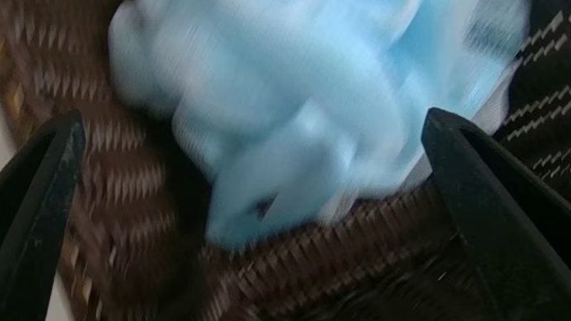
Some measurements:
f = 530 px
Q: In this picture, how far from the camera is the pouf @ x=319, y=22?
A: 6.3 inches
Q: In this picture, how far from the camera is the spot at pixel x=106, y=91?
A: 8.4 inches
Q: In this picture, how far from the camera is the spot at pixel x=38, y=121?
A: 6.6 inches
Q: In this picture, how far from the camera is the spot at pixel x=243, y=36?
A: 6.5 inches
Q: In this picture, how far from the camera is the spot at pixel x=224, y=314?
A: 8.5 inches
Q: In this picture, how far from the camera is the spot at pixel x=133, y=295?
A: 6.9 inches
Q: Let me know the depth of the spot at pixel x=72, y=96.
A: 7.4 inches
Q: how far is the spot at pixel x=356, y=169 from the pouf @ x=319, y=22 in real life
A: 1.9 inches
